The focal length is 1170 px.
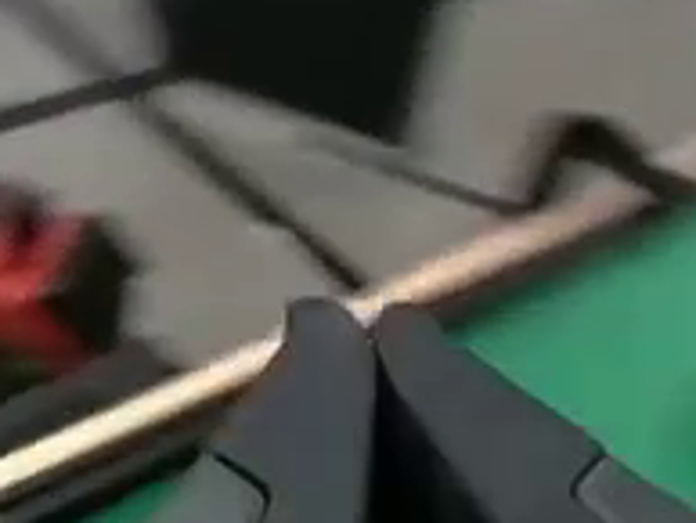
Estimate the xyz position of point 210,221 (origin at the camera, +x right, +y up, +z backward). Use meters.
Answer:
(-0.238, 0.070, -1.977)

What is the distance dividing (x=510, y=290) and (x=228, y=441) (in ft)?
1.965

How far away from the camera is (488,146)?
2363 mm

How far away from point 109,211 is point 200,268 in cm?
20.0

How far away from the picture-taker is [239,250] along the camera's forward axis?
1942 mm

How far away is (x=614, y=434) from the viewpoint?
59.5cm

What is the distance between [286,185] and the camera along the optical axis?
210.7 centimetres

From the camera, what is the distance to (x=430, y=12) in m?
2.080

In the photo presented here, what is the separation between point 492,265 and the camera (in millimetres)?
662

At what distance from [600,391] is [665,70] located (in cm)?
230.8

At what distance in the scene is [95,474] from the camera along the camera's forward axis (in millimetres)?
494

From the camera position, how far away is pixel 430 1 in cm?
206.6

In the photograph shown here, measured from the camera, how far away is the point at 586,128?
0.804m

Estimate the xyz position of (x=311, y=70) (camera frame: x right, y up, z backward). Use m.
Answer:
(-0.074, 0.367, -2.207)

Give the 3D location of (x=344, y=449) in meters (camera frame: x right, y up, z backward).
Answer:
(0.000, -0.012, -0.076)
